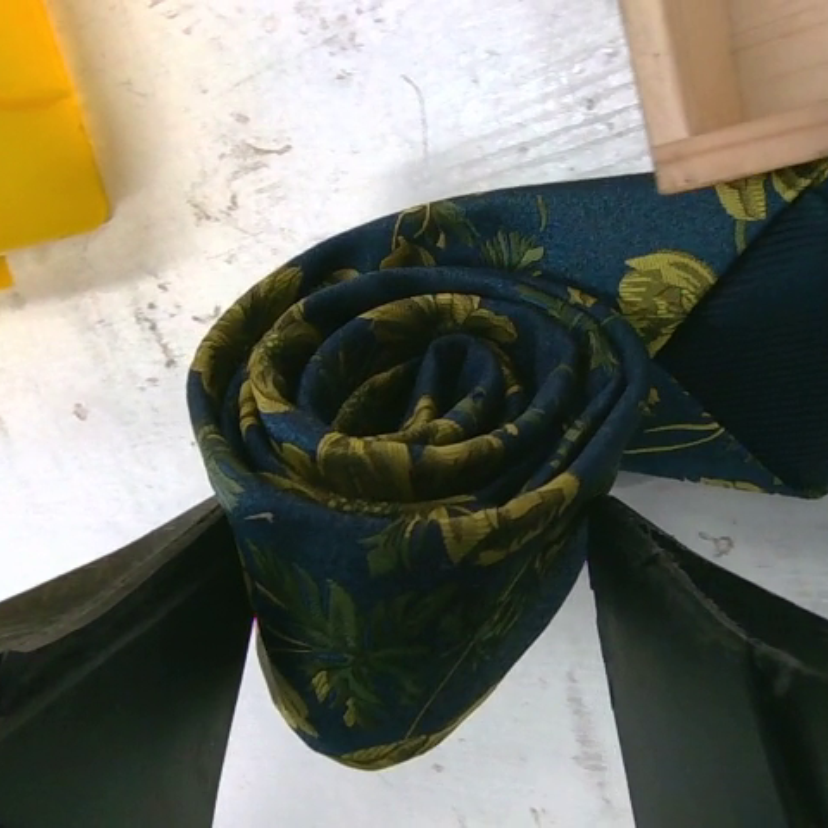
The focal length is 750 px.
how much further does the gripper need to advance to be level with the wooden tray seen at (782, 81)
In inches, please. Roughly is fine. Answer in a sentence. Only counting the approach direction, the wooden tray seen at (782, 81) is forward of the fingertip plane by 2 in.
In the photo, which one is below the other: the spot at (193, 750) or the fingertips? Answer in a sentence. In the photo, the spot at (193, 750) is below the fingertips.
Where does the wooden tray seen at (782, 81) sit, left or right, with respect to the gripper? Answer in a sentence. Compared with the jaws, the wooden tray seen at (782, 81) is off to the right.
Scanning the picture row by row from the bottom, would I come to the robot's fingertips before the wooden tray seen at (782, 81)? Yes.
